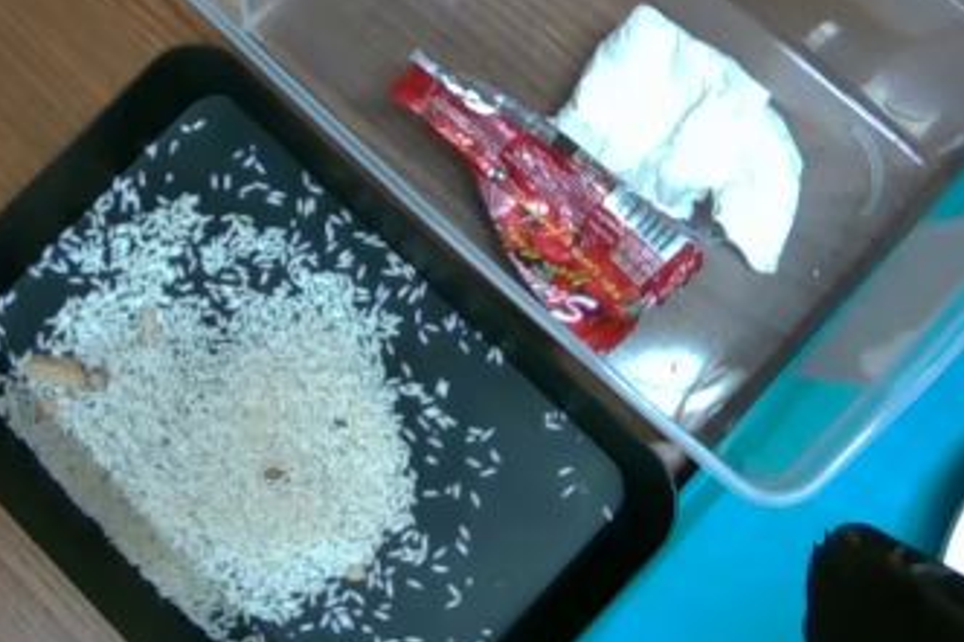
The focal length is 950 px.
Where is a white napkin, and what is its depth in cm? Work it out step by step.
Location: (666, 114)
Endpoints: (591, 64), (798, 199)
Apparent size = √((798 − 591)² + (199 − 64)²) = 247 px
True size ≈ 9.8 cm
Depth = focal length × true size ÷ apparent size = 950 × 9.8 ÷ 247 = 37.7 cm
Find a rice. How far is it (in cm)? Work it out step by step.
Location: (227, 448)
Endpoints: (62, 239), (374, 551)
Apparent size = √((374 − 62)² + (551 − 239)²) = 441 px
True size ≈ 18.9 cm
Depth = focal length × true size ÷ apparent size = 950 × 18.9 ÷ 441 = 40.7 cm
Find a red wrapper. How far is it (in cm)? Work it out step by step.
Location: (608, 257)
Endpoints: (413, 66), (651, 304)
Apparent size = √((651 − 413)² + (304 − 66)²) = 337 px
True size ≈ 13.1 cm
Depth = focal length × true size ÷ apparent size = 950 × 13.1 ÷ 337 = 36.9 cm
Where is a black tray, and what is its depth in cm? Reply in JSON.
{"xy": [195, 108], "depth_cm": 42.0}
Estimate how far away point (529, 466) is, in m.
0.389
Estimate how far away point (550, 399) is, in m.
0.392
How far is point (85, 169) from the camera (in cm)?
40.6
